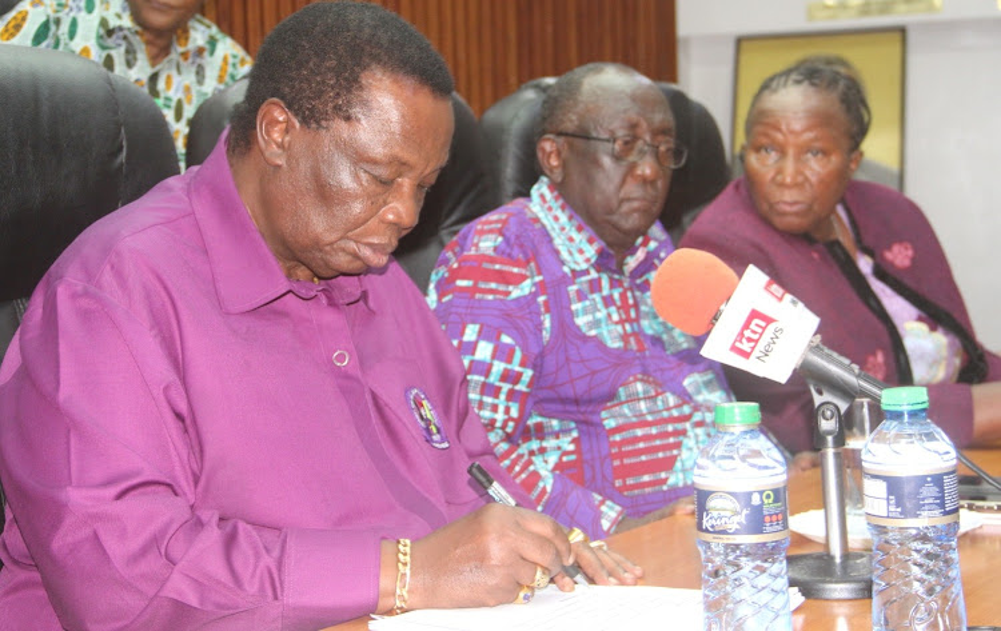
depth reading for the microphone stand located at column 837, row 558 (m): 1.49
camera depth of the eyeglasses located at column 638, row 148 (m): 2.23
z offset the man wearing eyeglasses located at column 585, row 315 from the ballpoint pen located at column 510, row 502 (m): 0.58
pixel column 135, row 335 depth from viewpoint (m): 1.43
depth reading for pixel column 627, row 328 (m): 2.17
